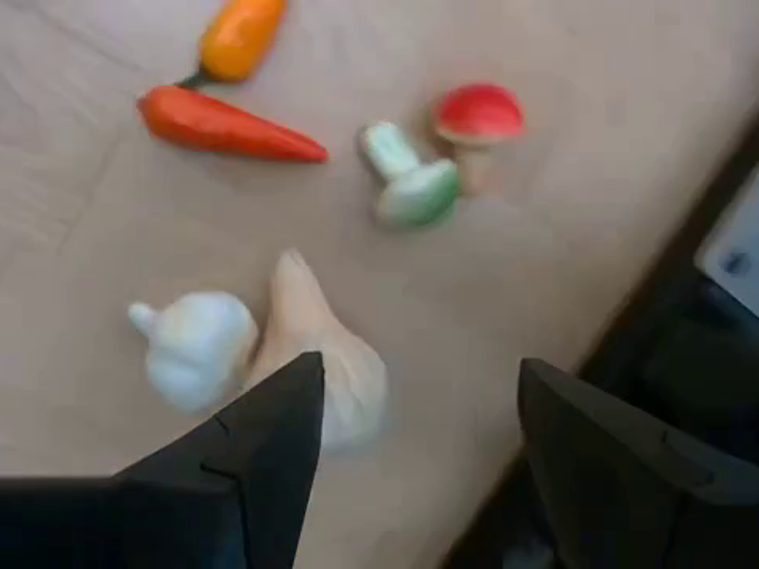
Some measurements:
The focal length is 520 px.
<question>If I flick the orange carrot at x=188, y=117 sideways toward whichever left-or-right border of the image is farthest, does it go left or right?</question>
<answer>right</answer>
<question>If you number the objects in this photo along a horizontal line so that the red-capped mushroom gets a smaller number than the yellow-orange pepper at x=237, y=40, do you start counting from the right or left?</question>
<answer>right</answer>
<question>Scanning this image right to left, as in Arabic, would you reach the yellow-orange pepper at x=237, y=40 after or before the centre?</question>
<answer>after</answer>
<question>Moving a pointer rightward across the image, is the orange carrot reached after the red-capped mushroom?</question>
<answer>no</answer>
